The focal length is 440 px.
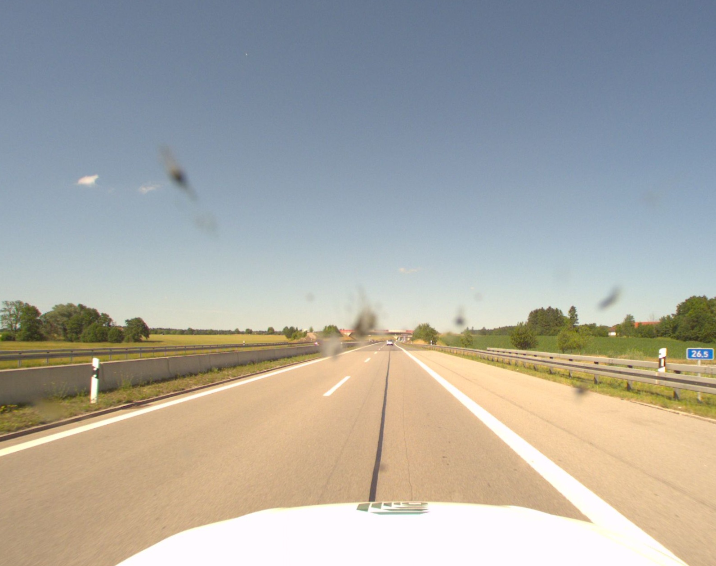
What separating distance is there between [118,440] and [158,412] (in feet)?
8.84

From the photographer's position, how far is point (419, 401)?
1009 cm

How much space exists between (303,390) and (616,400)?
839 cm

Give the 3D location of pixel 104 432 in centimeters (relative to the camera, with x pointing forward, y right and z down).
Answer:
(744, -427, 251)

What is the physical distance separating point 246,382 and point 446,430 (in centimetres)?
1057

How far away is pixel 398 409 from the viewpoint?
9.15 meters

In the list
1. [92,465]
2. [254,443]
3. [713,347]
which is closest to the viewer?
[92,465]

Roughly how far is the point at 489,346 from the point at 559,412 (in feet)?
68.5

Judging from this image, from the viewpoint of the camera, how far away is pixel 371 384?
14250mm

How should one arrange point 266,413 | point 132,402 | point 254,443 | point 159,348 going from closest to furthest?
point 254,443 < point 266,413 < point 132,402 < point 159,348

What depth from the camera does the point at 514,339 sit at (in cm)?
7592

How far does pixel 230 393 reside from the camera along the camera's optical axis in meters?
12.5

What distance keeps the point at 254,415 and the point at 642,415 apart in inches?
297

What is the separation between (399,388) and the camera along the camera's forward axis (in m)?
13.0

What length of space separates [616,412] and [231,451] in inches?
283

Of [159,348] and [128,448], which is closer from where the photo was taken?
[128,448]

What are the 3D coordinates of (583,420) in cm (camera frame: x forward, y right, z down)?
(738, 409, 243)

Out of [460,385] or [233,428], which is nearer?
[233,428]

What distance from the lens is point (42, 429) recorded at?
26.8 ft

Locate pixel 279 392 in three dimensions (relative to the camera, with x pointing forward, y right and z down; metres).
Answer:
(12.65, -2.25, 3.17)

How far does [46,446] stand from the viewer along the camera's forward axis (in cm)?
654

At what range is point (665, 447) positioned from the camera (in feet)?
17.6
